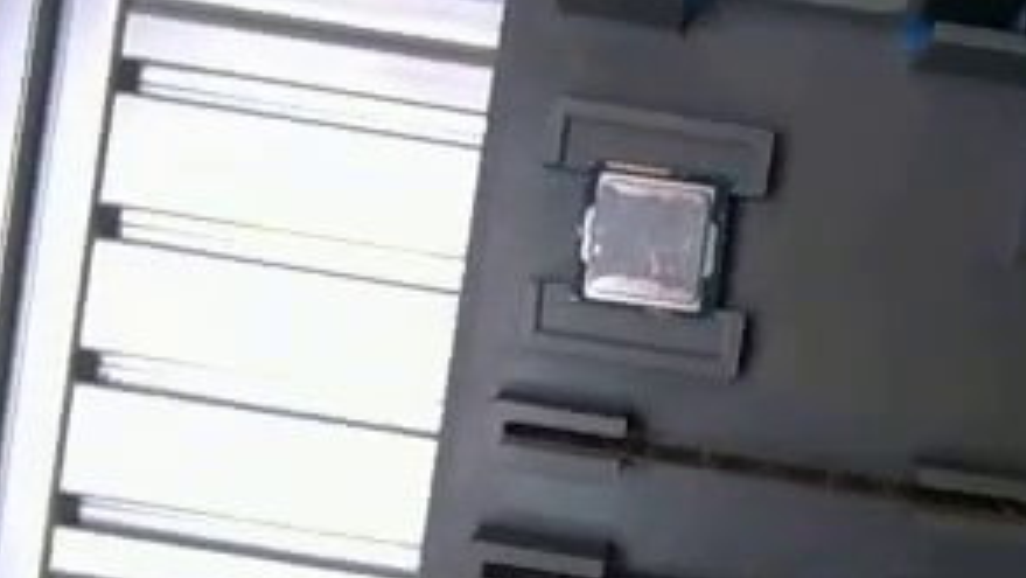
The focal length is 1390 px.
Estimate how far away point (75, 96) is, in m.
0.365
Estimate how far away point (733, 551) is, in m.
0.363
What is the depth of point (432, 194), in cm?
36.8
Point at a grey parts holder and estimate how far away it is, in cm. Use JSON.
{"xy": [873, 464], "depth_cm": 36.4}
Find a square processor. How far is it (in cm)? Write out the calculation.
Location: (649, 218)
Edge pixels: (584, 231), (719, 250)
Size in the image = √((719 - 584)² + (250 - 231)²) = 136 px
Real size ≈ 3.4 cm
Distance = focal length × real size / size in the image = 1390 × 3.4 / 136 = 34.8 cm
